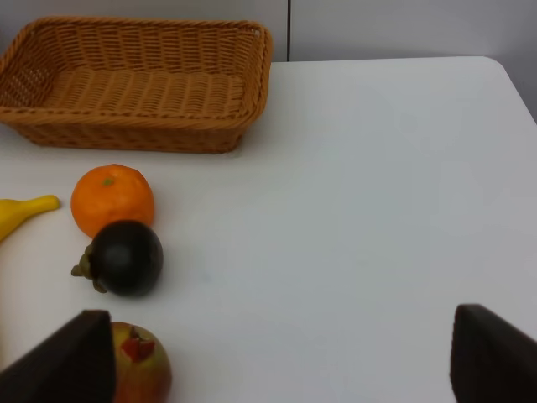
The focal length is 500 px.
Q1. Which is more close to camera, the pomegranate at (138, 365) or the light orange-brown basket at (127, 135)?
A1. The pomegranate.

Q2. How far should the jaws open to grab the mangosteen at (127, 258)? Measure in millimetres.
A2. Approx. 59 millimetres.

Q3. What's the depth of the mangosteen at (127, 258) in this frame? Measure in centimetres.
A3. Approx. 39.5 centimetres.

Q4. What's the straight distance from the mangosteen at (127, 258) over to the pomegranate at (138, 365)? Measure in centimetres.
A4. Approx. 9.9 centimetres.

